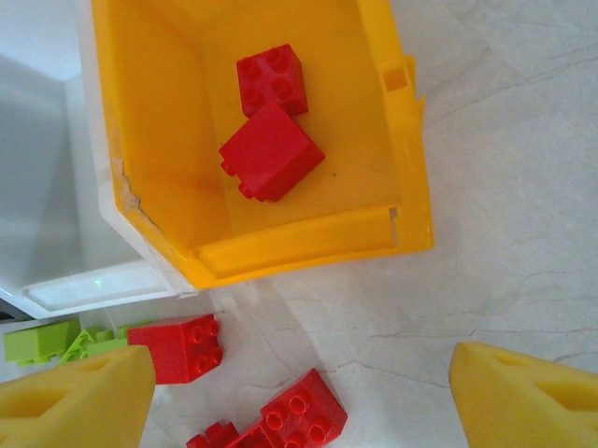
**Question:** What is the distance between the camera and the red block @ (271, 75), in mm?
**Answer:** About 193 millimetres from the camera.

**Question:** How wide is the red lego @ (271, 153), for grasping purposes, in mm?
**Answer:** 38 millimetres, roughly.

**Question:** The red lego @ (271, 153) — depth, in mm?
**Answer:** The camera is 178 millimetres from the red lego @ (271, 153).

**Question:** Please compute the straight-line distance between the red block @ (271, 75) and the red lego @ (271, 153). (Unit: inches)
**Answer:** Around 1.9 inches.

